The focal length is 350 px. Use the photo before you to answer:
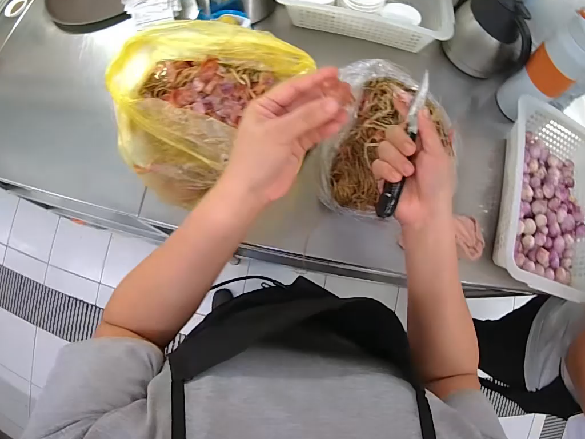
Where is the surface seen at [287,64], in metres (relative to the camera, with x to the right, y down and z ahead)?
(-0.005, -0.172, 0.365)

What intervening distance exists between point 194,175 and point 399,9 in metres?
0.477

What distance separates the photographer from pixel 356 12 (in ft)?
1.668

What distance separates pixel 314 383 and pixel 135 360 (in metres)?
0.140

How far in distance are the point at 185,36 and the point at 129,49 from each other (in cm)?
7.1

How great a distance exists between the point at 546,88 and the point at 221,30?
1.712 ft

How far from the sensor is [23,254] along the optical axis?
51.15 inches

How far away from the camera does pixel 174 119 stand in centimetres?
35.7

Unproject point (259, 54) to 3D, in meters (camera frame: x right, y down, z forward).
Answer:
(-0.037, -0.185, 0.364)

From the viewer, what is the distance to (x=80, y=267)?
1.314 m

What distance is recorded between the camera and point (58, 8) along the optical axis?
0.595 m

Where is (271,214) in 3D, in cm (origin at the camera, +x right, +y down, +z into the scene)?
(-3.5, -0.9, 58.7)

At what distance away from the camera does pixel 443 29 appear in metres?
0.490

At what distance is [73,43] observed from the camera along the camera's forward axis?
579 mm

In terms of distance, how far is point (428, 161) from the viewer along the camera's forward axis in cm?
31.6

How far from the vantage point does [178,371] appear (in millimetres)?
230
